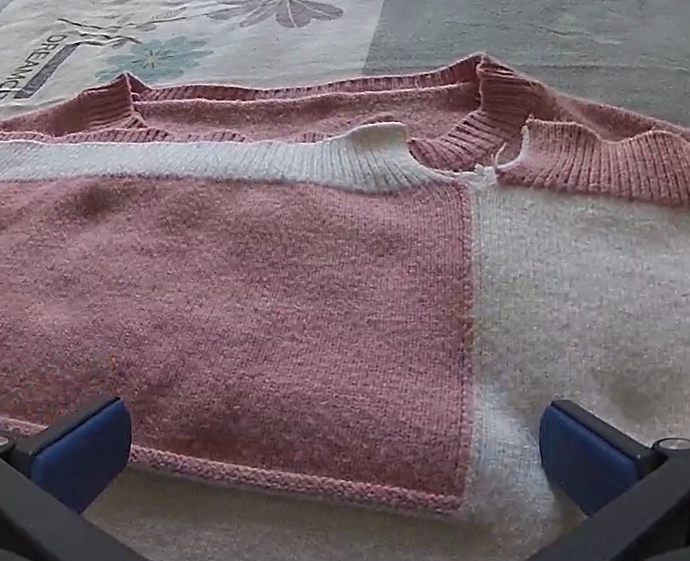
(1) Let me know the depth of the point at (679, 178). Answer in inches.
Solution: Somewhere near 8.3in.
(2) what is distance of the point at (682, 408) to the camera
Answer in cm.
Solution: Around 15.0cm.
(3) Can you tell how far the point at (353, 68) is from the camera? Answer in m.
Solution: The depth is 0.326m.
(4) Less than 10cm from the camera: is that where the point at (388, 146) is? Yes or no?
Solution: No.
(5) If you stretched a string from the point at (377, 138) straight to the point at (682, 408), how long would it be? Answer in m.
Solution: I'd say 0.151m.
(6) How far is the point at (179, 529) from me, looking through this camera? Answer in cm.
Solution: About 14.8cm from the camera.
